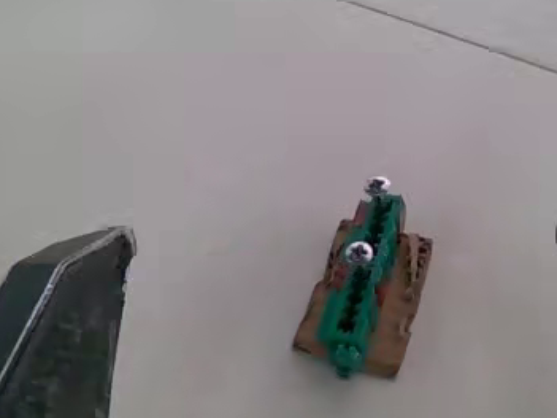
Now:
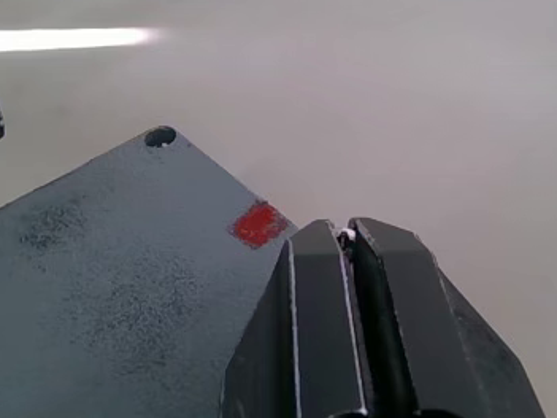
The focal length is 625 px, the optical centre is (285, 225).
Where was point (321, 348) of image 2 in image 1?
on the gripper
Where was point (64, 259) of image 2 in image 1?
out of view
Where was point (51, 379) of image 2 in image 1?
out of view
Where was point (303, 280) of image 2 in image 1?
on the gripper
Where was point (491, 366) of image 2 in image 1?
on the gripper
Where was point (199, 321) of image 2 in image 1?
out of view
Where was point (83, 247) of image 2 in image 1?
out of view
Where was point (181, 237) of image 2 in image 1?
out of view
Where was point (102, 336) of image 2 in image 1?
out of view
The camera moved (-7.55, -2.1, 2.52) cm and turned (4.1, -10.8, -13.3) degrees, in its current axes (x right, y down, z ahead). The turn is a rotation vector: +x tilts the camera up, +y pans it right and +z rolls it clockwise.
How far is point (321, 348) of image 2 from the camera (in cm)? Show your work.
Same point in image 1: it moves with the camera, so can't triangulate
Depth by eye ~ 6.5 cm
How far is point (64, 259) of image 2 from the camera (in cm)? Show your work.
Same point in image 1: out of view, so can't triangulate
Depth by eye ~ 12.7 cm
